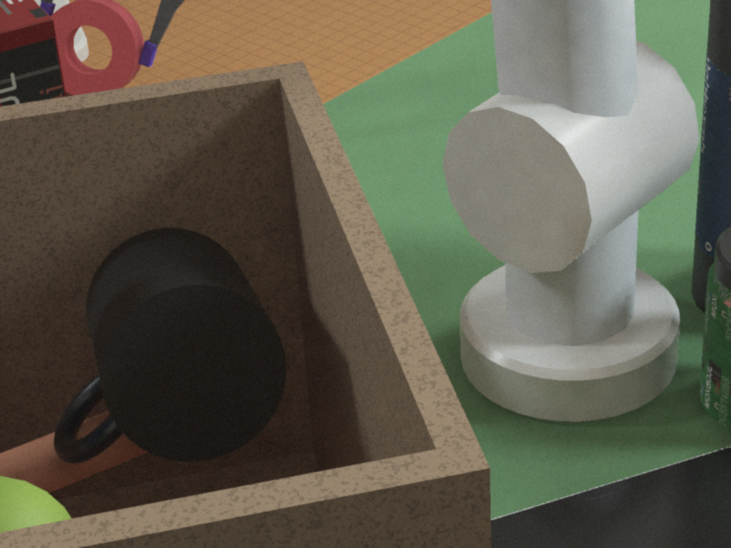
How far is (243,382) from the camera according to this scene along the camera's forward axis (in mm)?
698

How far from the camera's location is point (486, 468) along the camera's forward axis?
0.529m

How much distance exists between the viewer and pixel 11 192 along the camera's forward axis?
76.1 centimetres

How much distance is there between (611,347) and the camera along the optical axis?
35.00 inches

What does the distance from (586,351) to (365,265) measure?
28.6 centimetres

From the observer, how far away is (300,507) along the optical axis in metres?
0.520

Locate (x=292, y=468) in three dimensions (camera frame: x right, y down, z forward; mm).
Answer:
(-37, 100, 870)

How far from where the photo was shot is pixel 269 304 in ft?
2.708

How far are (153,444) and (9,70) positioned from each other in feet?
0.892

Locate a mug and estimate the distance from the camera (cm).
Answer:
[175, 353], 68.8 cm

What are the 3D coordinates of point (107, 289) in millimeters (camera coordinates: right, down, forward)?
(-112, 7, 736)

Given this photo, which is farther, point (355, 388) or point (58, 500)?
point (58, 500)

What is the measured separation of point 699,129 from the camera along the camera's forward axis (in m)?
1.150

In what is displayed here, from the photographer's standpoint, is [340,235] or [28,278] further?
[28,278]

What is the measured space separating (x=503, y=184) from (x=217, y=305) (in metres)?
0.208

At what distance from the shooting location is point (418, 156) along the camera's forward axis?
3.737 ft

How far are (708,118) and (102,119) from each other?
0.341 metres
